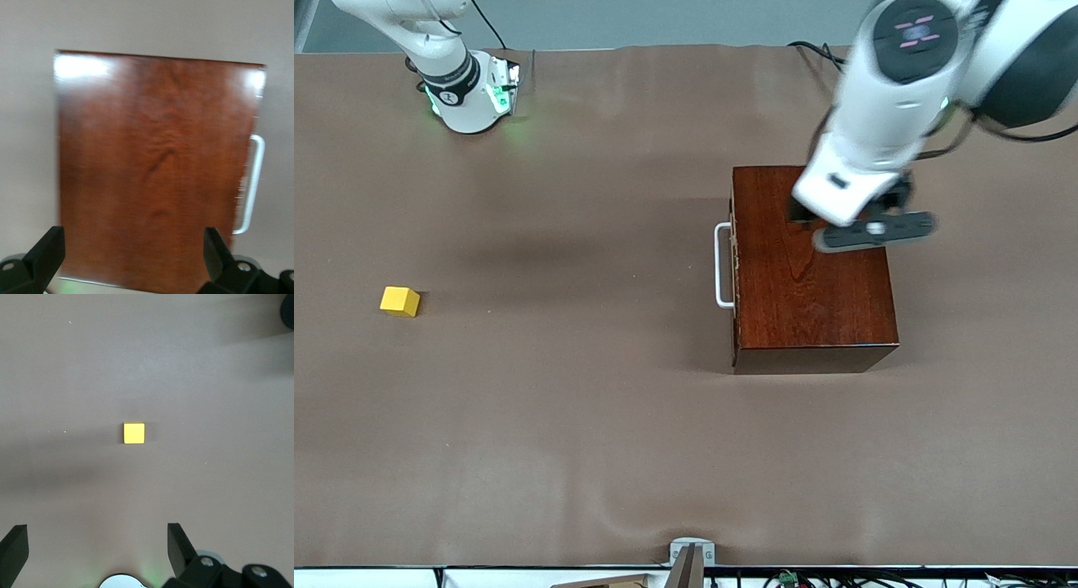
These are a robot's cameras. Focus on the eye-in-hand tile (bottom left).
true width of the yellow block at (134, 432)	2 inches
